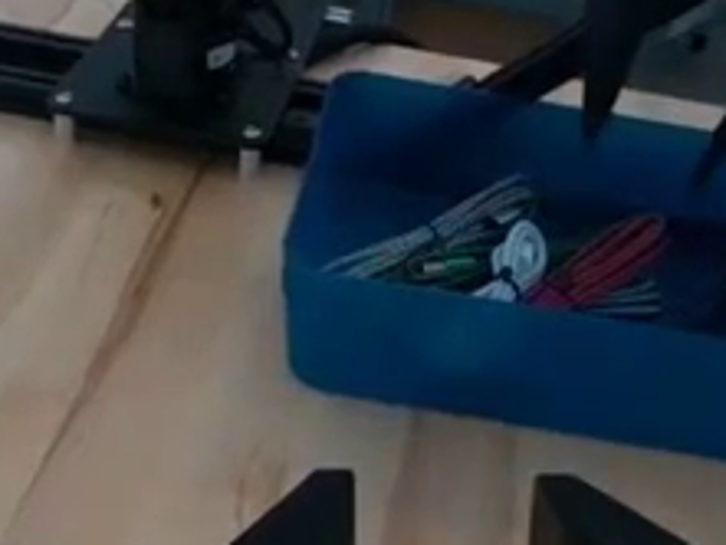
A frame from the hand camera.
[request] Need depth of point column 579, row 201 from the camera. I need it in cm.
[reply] 58.6
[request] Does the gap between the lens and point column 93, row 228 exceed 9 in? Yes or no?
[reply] yes
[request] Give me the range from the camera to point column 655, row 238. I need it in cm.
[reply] 55.4
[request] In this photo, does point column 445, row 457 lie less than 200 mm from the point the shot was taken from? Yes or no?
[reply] no
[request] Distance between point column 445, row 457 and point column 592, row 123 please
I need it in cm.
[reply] 15.4
